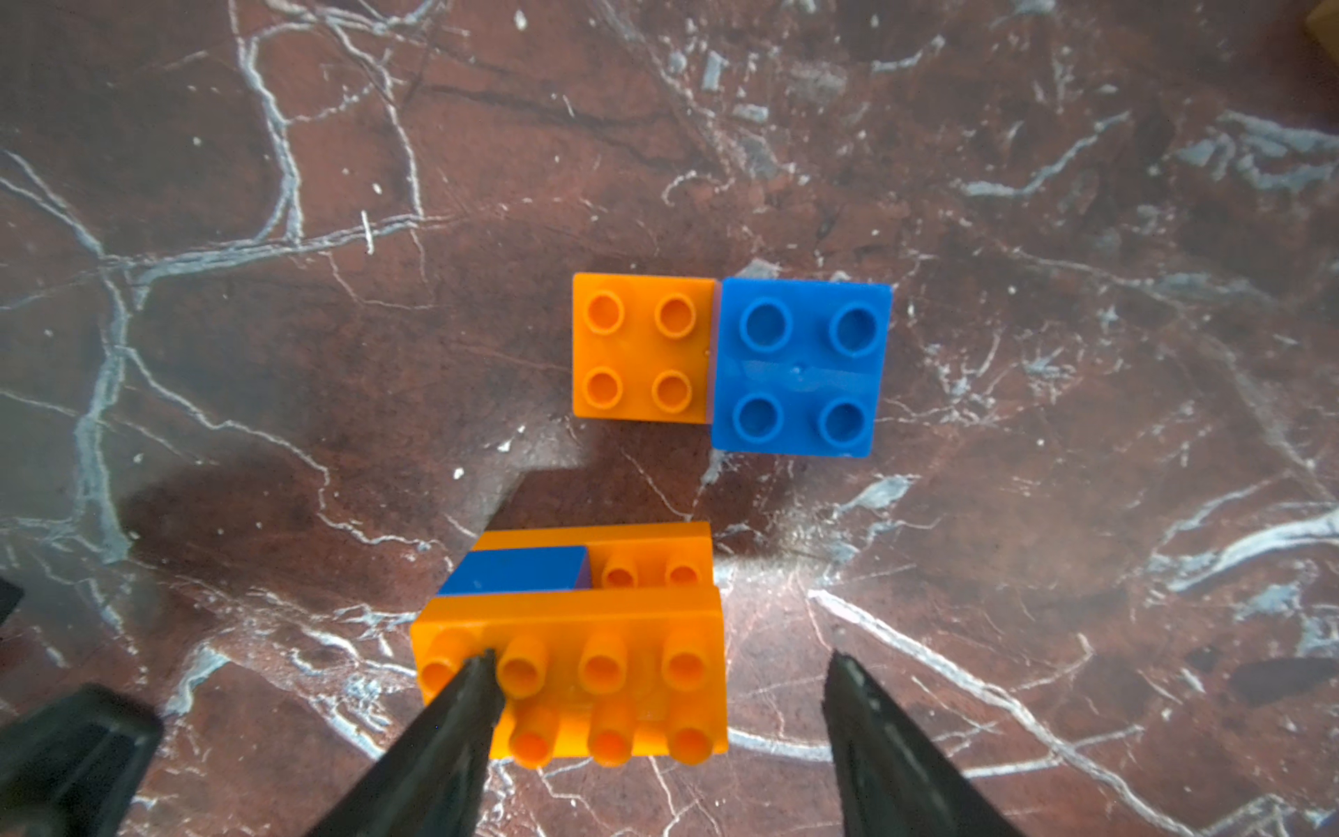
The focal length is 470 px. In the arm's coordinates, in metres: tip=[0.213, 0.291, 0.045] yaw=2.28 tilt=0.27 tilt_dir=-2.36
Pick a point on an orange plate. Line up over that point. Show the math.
Orange plate: at (611, 660)
Spot straight below the gripper: (661, 679)
Error right in the image ≈ -0.010 m
Error up in the image ≈ 0.004 m
Image right, in the arm's axes = (cos(yaw), sin(yaw)) = (cos(2.28), sin(2.28)) = (-0.651, 0.759)
Image up, in the arm's axes = (-sin(yaw), cos(yaw)) = (-0.759, -0.651)
Move = error right × image right + error up × image up = -0.010 × (-0.651, 0.759) + 0.004 × (-0.759, -0.651) = (0.003, -0.010) m
Target = tip + move = (0.213, 0.291) + (0.003, -0.010) = (0.216, 0.281) m
Distance to move = √(0.003² + (-0.010)²) = 0.010 m
Lined up to begin with (within 0.02 m)? 0.010 < 0.02, so yes
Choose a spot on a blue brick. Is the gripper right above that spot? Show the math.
Blue brick: at (802, 335)
Spot straight below the gripper: (661, 679)
Error right in the image ≈ 0.026 m
Error up in the image ≈ 0.064 m
Image right, in the arm's axes = (cos(yaw), sin(yaw)) = (cos(2.28), sin(2.28)) = (-0.651, 0.759)
Image up, in the arm's axes = (-sin(yaw), cos(yaw)) = (-0.759, -0.651)
Move = error right × image right + error up × image up = 0.026 × (-0.651, 0.759) + 0.064 × (-0.759, -0.651) = (-0.066, -0.022) m
Target = tip + move = (0.213, 0.291) + (-0.066, -0.022) = (0.147, 0.269) m
Distance to move = √((-0.066)² + (-0.022)²) = 0.070 m
Lined up (within 0.02 m)? 0.070 ≥ 0.02, so no
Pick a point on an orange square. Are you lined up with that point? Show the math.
Orange square: at (639, 318)
Spot straight below the gripper: (661, 679)
Error right in the image ≈ -0.006 m
Error up in the image ≈ 0.067 m
Image right, in the arm's axes = (cos(yaw), sin(yaw)) = (cos(2.28), sin(2.28)) = (-0.651, 0.759)
Image up, in the arm's axes = (-sin(yaw), cos(yaw)) = (-0.759, -0.651)
Move = error right × image right + error up × image up = -0.006 × (-0.651, 0.759) + 0.067 × (-0.759, -0.651) = (-0.047, -0.048) m
Target = tip + move = (0.213, 0.291) + (-0.047, -0.048) = (0.166, 0.243) m
Distance to move = √((-0.047)² + (-0.048)²) = 0.067 m
Lined up (within 0.02 m)? 0.067 ≥ 0.02, so no
